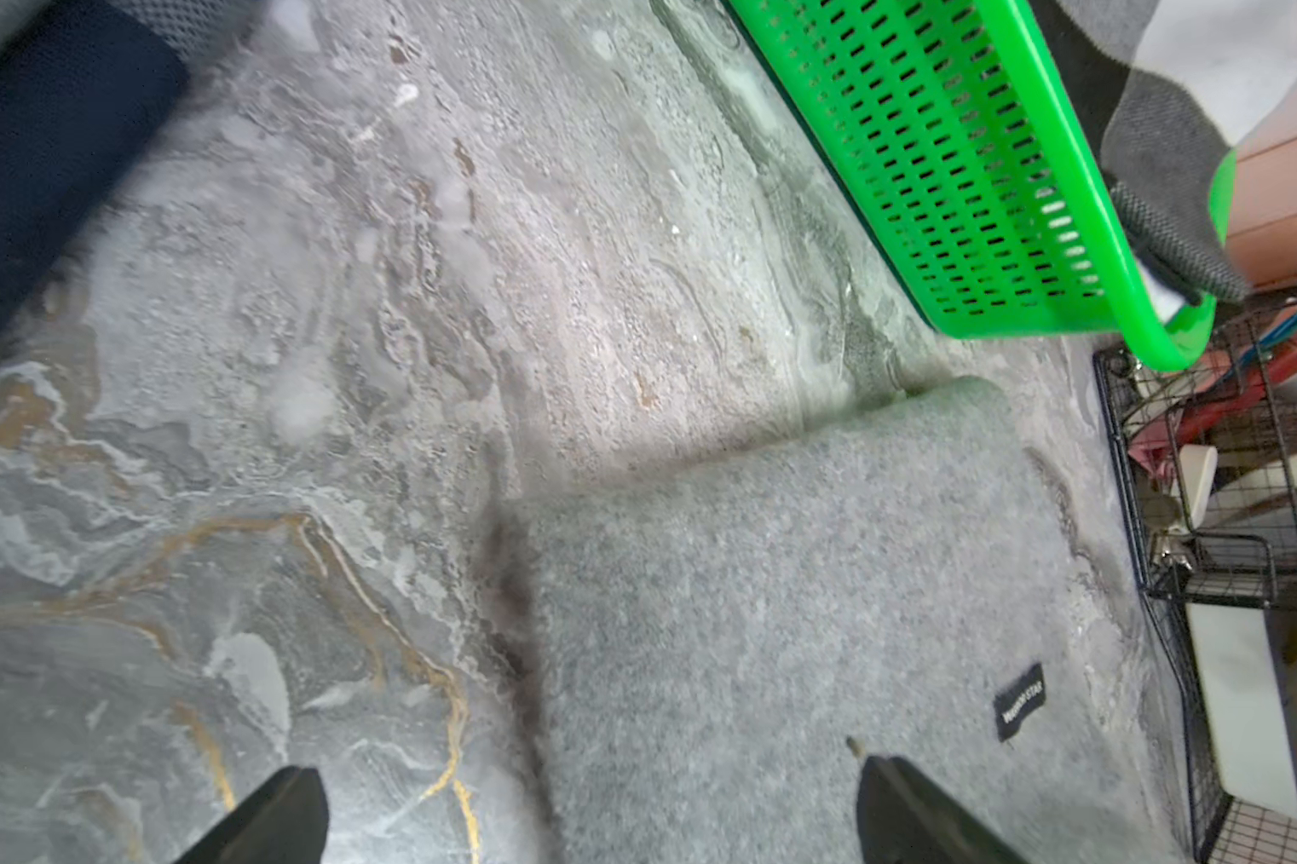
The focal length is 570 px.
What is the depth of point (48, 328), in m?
0.132
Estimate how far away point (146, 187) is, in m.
0.144
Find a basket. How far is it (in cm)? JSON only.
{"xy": [892, 27], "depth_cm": 21.3}
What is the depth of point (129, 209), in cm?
14.2
